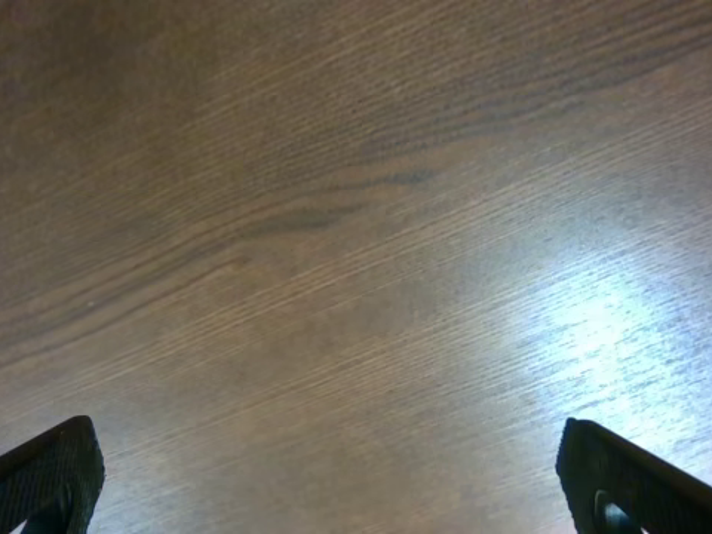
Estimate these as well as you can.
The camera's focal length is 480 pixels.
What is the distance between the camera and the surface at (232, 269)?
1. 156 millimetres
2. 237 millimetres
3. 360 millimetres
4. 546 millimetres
2
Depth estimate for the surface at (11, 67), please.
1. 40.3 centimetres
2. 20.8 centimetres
2
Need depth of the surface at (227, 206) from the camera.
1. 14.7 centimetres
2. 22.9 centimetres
2
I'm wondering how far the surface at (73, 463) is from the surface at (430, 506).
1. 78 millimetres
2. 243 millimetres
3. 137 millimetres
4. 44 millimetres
2
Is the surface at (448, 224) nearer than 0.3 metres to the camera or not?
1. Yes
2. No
1
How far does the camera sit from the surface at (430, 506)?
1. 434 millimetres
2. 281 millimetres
2
